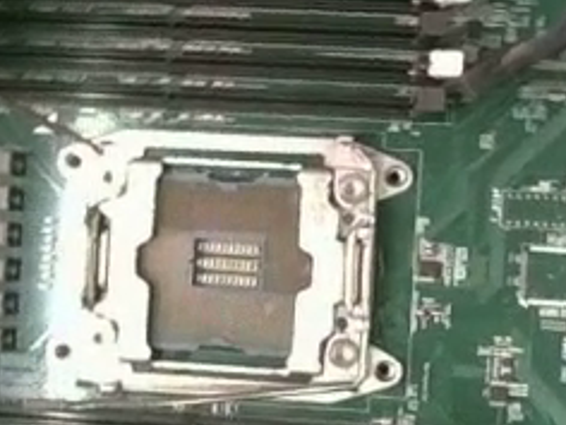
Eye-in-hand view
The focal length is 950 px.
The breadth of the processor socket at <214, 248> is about 0.092 metres.
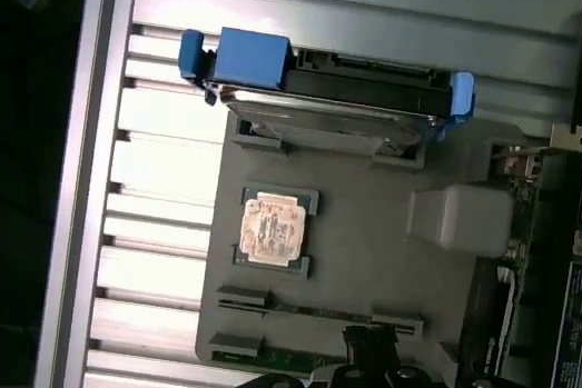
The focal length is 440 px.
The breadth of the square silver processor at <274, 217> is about 0.044 metres.
